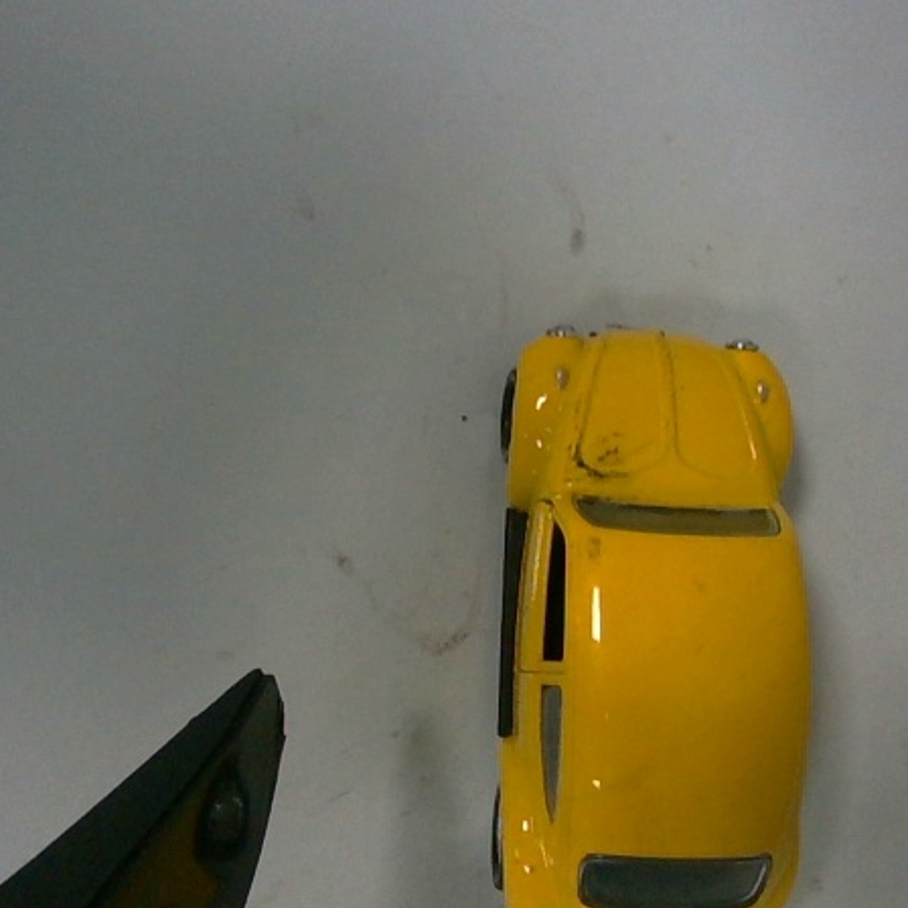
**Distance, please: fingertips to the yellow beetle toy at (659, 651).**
1.2 centimetres

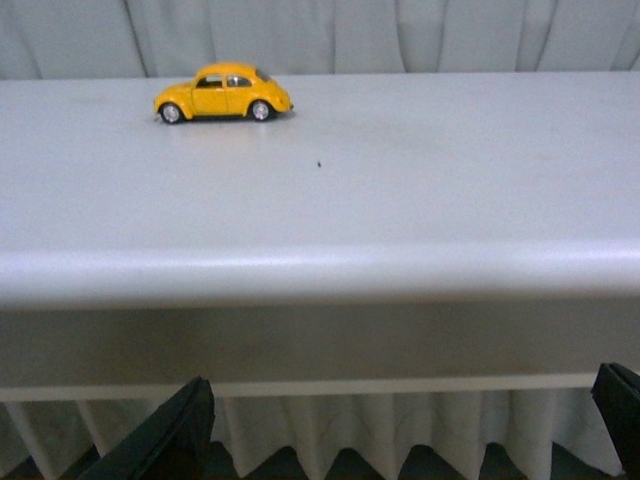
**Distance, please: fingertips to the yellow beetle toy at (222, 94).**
36.2 centimetres

